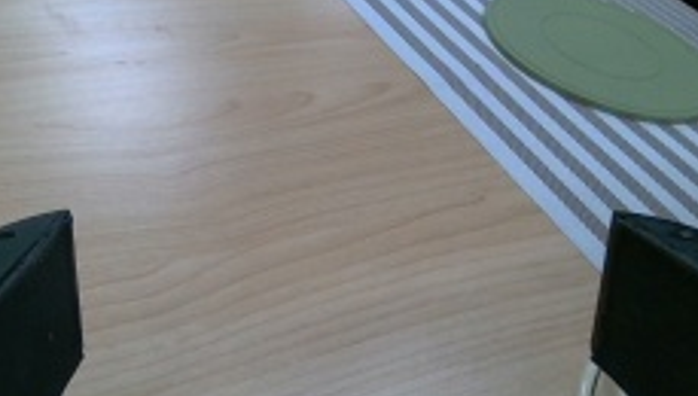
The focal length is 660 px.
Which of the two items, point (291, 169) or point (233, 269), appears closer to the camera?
point (233, 269)

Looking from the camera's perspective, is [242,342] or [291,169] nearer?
[242,342]

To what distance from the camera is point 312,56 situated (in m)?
0.386

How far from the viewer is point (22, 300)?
0.241ft

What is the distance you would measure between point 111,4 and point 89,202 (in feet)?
0.548

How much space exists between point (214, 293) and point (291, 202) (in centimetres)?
6.3

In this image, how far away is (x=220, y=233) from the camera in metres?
0.270

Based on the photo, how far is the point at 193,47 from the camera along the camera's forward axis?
0.365 m

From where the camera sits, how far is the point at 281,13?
0.414 meters

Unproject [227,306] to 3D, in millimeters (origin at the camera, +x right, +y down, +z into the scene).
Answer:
(-46, 40, 244)

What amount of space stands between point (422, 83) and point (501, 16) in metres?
0.116

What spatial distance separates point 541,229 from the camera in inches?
12.58

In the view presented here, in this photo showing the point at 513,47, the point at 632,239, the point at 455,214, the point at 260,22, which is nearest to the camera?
the point at 632,239

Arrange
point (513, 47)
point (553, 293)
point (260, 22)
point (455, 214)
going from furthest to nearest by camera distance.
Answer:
point (513, 47), point (260, 22), point (455, 214), point (553, 293)

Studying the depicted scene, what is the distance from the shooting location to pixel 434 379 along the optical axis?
0.800 feet

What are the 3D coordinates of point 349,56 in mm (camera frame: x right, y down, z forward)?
(-1, -84, 395)

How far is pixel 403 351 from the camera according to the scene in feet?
0.818

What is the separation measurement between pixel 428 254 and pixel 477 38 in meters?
0.210

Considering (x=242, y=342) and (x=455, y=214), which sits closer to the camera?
(x=242, y=342)

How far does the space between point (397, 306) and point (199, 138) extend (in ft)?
0.406

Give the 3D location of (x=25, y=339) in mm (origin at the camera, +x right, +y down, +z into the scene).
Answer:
(-38, 17, 74)

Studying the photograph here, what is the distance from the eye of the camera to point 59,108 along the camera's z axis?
302 millimetres

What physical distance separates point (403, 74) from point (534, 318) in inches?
6.82
